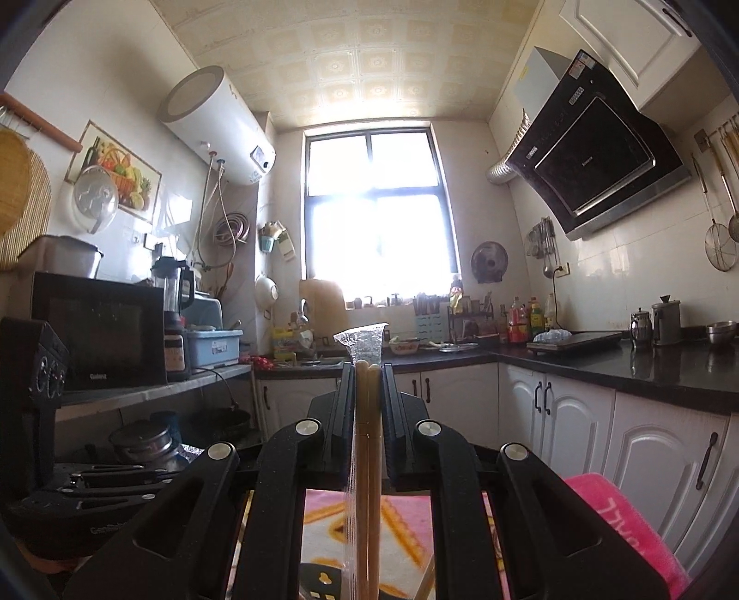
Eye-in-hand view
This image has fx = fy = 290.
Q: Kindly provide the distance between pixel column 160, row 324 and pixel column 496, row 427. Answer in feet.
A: 5.0
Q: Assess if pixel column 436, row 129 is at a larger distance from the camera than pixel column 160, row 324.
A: yes
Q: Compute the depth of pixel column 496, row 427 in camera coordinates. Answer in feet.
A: 4.2
